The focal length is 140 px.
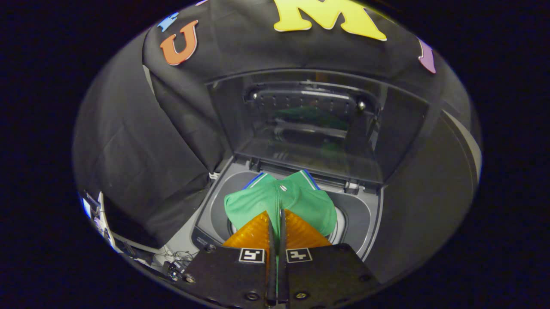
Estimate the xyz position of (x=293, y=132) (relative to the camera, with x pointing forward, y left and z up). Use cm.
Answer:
(23.0, -2.4, 5.2)

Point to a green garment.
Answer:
(300, 201)

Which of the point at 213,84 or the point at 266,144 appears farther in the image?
the point at 266,144

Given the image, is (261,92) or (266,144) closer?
(261,92)

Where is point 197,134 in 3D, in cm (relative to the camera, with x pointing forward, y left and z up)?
(84.4, 56.0, 20.7)

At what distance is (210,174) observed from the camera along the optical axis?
43.32 inches

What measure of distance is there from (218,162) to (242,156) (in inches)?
32.95

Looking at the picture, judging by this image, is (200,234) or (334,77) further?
(200,234)

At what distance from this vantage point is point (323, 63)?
0.335 m

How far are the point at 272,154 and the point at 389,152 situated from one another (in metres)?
0.225

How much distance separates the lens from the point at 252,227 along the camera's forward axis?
0.104 m

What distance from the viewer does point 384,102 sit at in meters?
0.130

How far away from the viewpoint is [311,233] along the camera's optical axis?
0.092m

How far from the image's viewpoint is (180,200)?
929 millimetres

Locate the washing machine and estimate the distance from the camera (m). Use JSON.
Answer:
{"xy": [365, 214], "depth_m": 0.224}

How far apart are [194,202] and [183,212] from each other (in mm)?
162

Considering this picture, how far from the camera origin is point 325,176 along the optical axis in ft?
0.909

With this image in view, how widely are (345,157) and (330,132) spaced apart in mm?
61

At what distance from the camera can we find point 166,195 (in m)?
0.835
